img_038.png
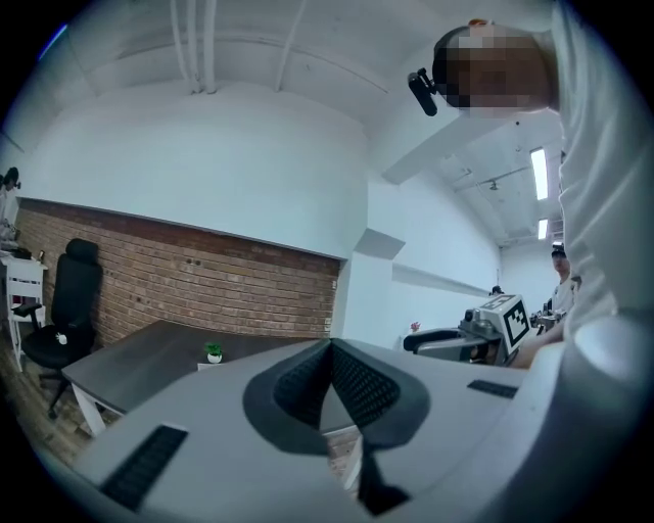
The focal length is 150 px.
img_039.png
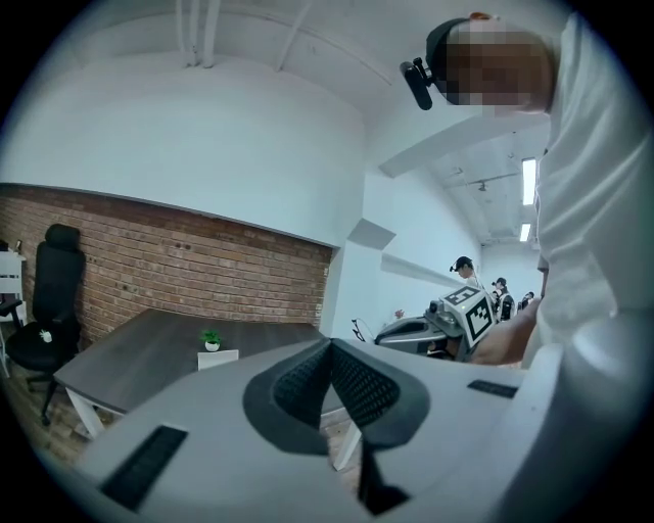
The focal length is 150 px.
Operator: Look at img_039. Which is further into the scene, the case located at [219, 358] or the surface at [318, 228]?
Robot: surface at [318, 228]
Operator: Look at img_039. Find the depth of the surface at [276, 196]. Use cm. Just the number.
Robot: 97.5
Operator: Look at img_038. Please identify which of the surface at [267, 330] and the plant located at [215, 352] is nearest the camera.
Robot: plant located at [215, 352]
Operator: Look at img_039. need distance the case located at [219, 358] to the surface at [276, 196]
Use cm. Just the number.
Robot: 96.7
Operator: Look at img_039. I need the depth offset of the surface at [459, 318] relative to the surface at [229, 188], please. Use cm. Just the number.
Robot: -64.5
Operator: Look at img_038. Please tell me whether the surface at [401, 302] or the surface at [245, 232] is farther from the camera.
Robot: surface at [401, 302]
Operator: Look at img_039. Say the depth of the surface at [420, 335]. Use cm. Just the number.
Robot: 20.3
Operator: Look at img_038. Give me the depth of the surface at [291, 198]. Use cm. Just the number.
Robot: 106.4
